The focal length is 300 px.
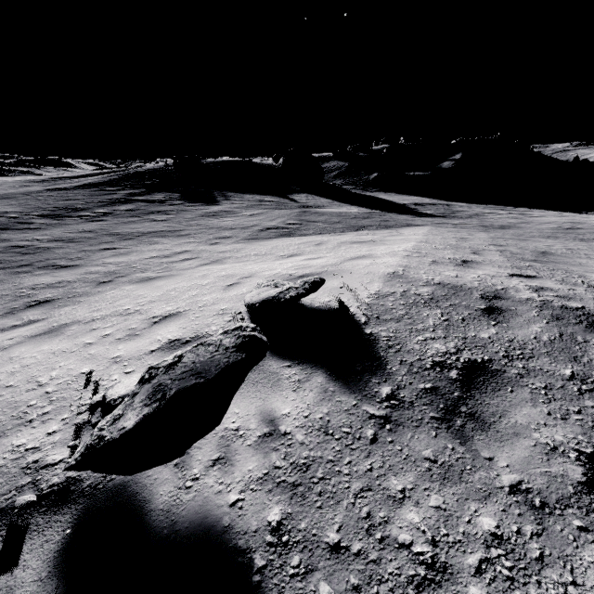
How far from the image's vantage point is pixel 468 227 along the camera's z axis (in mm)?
13102

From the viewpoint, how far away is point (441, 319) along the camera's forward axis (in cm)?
355

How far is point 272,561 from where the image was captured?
61.6 inches

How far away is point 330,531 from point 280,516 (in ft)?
0.97

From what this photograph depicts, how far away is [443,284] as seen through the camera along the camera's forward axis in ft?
14.3

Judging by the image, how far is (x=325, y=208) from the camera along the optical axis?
18891mm

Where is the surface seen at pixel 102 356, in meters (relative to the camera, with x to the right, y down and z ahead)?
(-2.49, 0.77, 3.80)

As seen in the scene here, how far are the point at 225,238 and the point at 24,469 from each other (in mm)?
9871

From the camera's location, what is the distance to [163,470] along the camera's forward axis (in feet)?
6.95

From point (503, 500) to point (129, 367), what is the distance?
364cm

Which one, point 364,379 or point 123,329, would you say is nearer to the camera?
point 364,379

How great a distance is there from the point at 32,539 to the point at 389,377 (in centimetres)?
275

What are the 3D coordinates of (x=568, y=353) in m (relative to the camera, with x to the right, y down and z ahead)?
(2.75, 0.57, 3.01)

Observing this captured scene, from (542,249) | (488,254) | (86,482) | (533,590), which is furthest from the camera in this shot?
(542,249)

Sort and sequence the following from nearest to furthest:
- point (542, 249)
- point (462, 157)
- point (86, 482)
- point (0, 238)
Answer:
point (86, 482)
point (542, 249)
point (0, 238)
point (462, 157)

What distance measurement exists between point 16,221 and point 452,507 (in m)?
19.8

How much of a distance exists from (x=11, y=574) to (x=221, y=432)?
4.30ft

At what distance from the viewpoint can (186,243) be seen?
11.1 m

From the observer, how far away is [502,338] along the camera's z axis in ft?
10.6

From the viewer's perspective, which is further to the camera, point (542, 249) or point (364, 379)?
point (542, 249)

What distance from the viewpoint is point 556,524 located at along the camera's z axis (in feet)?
5.60

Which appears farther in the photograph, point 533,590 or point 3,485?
point 3,485

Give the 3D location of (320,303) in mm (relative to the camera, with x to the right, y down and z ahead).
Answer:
(328, 84, 4121)
